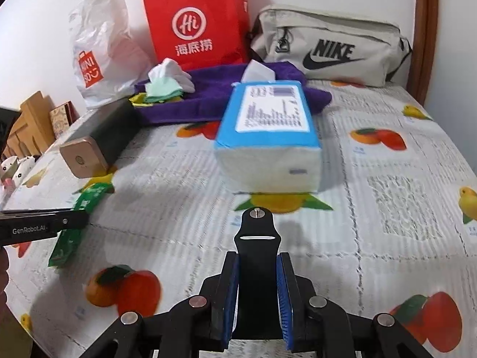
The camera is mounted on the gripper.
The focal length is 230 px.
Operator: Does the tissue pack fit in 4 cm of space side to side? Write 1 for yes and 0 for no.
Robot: 0
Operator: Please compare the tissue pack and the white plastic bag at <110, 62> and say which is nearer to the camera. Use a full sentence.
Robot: Of the tissue pack and the white plastic bag at <110, 62>, the one in front from the camera's view is the tissue pack.
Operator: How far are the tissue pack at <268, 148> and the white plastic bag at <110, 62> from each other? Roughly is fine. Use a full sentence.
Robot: As the crow flies, the tissue pack at <268, 148> to the white plastic bag at <110, 62> is 51 cm.
